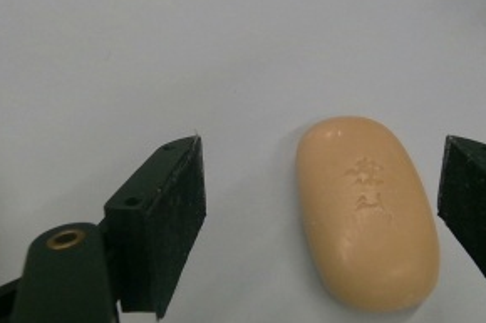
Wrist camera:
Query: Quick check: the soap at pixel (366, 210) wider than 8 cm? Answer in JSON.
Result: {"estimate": false}
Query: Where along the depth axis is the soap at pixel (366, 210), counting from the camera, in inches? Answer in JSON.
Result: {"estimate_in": 5.8}
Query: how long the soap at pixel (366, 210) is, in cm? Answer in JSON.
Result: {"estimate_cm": 8.6}
